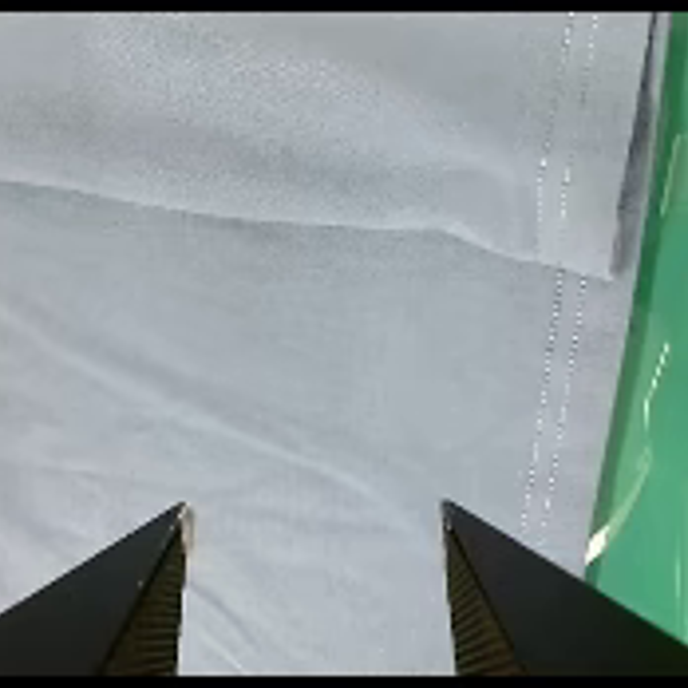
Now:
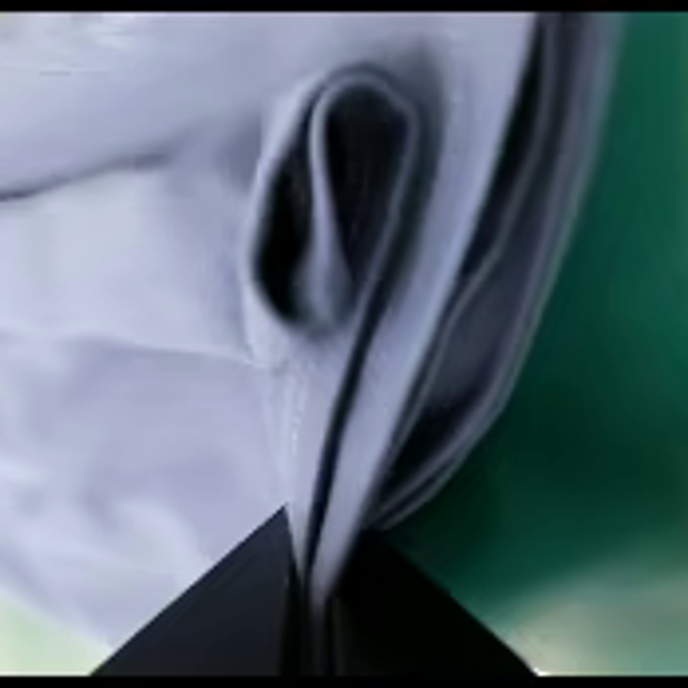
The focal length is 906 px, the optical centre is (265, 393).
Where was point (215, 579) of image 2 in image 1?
on the gripper
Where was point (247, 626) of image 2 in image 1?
on the gripper
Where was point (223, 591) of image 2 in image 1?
on the gripper
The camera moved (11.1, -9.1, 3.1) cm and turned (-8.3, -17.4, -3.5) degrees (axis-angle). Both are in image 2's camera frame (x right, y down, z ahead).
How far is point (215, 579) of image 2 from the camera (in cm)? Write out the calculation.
In image 1: it moves with the camera, so can't triangulate
Depth ≈ 13.0 cm
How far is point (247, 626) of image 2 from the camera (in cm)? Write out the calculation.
In image 1: it moves with the camera, so can't triangulate
Depth ≈ 11.5 cm
